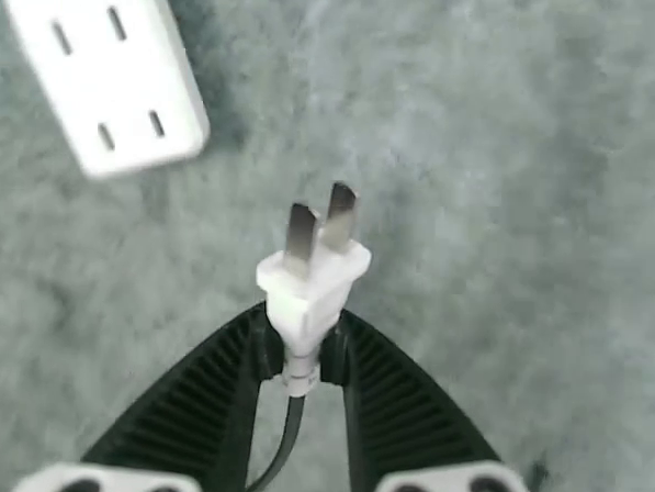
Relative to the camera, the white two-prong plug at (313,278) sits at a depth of 11.1 cm.
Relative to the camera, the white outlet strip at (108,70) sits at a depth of 11.1 cm.
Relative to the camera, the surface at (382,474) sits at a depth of 8.2 cm.
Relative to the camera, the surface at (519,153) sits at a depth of 15.0 cm.
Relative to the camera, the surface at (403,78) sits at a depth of 13.7 cm.
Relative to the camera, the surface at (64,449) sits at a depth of 17.5 cm.
